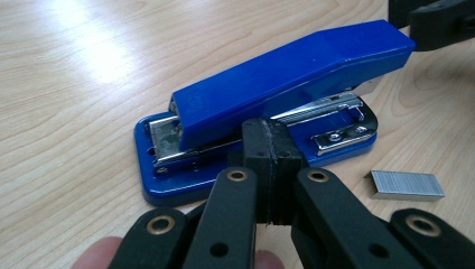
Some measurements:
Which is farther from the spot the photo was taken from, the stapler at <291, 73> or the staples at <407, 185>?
the staples
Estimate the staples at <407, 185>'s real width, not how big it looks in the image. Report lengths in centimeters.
1.4cm
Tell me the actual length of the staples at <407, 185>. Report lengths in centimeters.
3.6cm
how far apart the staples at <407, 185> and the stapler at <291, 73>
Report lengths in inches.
3.4in
